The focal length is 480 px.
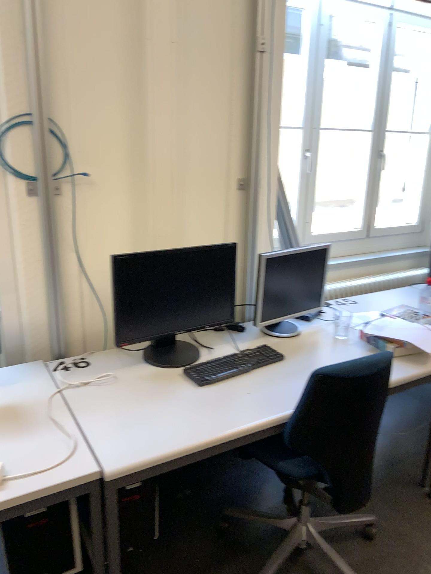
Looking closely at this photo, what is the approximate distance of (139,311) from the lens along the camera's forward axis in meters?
1.87

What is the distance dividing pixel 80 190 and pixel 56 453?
3.52ft

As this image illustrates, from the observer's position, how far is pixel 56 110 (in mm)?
1851

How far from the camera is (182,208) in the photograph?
87.7 inches

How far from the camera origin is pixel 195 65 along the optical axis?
210 centimetres

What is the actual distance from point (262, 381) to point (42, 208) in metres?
1.09

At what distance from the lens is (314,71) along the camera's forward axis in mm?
3064

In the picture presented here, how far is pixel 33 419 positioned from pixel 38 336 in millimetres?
547

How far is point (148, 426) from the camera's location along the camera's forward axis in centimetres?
153

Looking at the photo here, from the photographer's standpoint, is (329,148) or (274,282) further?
(329,148)

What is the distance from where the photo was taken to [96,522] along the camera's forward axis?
1.42 meters

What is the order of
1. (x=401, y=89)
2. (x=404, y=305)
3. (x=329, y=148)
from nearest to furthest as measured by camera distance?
(x=404, y=305) < (x=329, y=148) < (x=401, y=89)

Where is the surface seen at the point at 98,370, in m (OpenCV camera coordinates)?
(-0.46, 0.35, 1.89)

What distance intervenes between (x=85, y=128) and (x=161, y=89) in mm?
354

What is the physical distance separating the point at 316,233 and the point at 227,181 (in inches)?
49.5

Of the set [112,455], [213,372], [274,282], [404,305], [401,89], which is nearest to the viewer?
[112,455]

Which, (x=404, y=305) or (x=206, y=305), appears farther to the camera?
(x=404, y=305)

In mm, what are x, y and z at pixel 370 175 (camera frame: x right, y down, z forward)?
(1147, -780, 3514)

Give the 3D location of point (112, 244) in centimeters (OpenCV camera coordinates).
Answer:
(-46, -16, 213)

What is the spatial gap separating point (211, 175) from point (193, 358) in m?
0.89

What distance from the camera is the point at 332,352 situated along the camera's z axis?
212cm

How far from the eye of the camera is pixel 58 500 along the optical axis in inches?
52.0

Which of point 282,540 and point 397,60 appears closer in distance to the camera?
point 282,540
